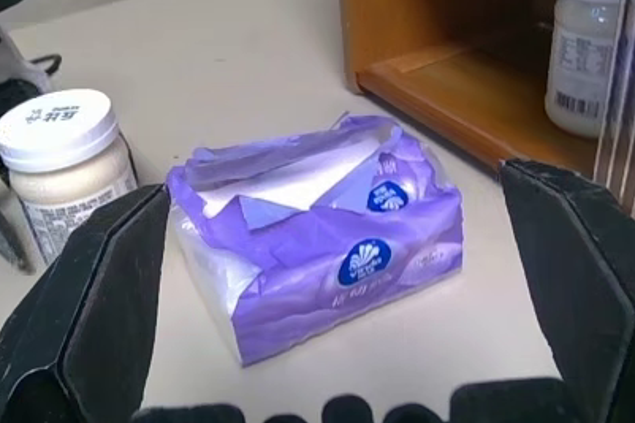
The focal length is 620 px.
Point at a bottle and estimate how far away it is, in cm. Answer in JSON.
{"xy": [62, 148], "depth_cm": 27.0}
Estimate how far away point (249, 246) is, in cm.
25.8
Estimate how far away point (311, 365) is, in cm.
25.6
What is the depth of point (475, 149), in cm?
35.0
